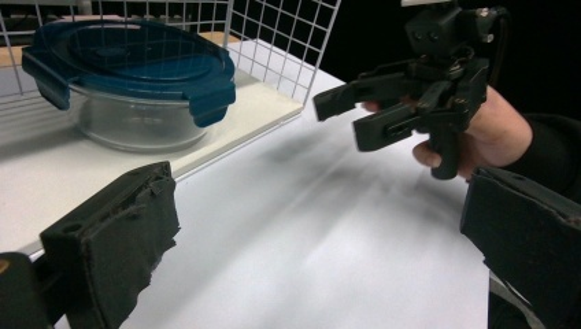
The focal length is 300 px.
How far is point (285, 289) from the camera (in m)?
0.208
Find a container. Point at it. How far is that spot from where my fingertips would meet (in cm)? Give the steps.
Where the fingertips would meet: pixel (315, 184), depth ≈ 11.4 cm
Container: pixel (129, 85), depth ≈ 20.8 cm
Forward = object depth − fingertip depth = 20.8 − 11.4 = 9.4 cm
Right of the fingertips ≈ -12.3 cm
Down from the fingertips ≈ -6.3 cm
Distance = √(forward² + right² + down²) = √(9.4² + (-12.3)² + (-6.3)²) = 16.7 cm
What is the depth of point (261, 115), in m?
0.357
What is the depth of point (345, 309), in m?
0.209
